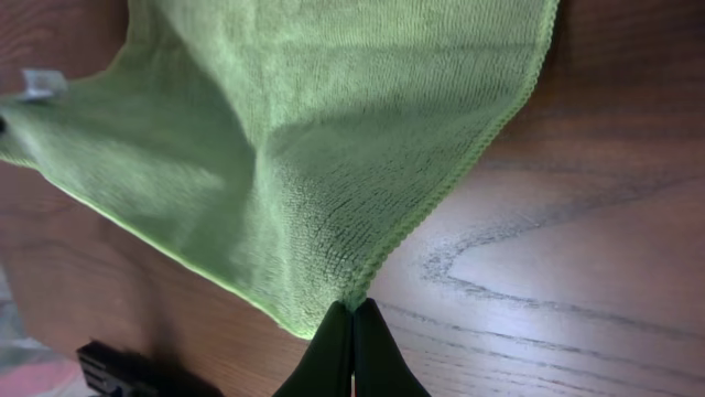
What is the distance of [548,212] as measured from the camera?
0.155m

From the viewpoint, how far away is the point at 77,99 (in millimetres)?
229

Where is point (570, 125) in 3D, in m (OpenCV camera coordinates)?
(0.089, -0.029, 0.144)

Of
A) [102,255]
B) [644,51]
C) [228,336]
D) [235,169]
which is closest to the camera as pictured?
[644,51]

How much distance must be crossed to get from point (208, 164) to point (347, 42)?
11.4 cm

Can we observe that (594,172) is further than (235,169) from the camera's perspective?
No

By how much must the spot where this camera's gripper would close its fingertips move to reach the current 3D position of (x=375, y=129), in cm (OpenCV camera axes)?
(1.2, -6.7, 7.4)

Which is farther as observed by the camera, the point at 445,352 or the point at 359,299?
the point at 445,352

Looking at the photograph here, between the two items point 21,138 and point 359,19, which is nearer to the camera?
point 359,19

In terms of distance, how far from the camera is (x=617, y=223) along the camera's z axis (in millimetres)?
143

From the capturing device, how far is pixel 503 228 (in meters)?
0.167

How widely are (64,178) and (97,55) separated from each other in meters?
0.185

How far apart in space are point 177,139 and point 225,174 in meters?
0.042

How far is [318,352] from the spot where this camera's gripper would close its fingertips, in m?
0.032

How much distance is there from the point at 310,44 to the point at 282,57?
2.1 cm

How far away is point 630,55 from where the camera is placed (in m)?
0.129

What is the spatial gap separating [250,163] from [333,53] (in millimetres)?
85

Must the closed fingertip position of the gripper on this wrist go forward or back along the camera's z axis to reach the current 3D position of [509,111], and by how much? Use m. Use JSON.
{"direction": "forward", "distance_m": 0.048}

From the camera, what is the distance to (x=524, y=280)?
0.167 metres

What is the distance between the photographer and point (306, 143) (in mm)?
182

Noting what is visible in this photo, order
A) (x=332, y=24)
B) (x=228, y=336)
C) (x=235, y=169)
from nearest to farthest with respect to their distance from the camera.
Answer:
(x=332, y=24), (x=235, y=169), (x=228, y=336)

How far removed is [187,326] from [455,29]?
0.346m

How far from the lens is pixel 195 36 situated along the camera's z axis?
9.34 inches

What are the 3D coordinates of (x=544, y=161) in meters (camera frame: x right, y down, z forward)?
(0.083, -0.015, 0.152)

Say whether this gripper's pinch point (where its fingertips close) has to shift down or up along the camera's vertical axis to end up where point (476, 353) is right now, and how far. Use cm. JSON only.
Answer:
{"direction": "down", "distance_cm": 4.8}

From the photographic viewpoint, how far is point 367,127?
0.566ft

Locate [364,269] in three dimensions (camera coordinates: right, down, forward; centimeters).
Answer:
(0.4, 2.0, 10.1)
